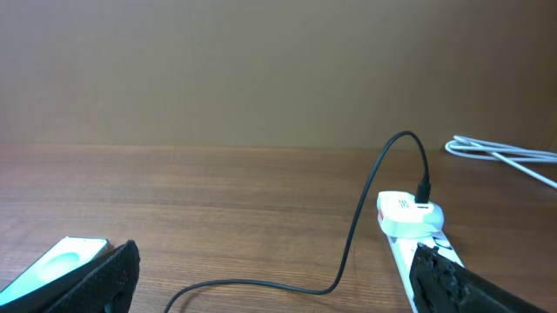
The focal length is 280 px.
Depth of the phone from the viewer?
Depth: 34.6cm.
Do I correct left or right to get aligned with the phone?
Left, I think.
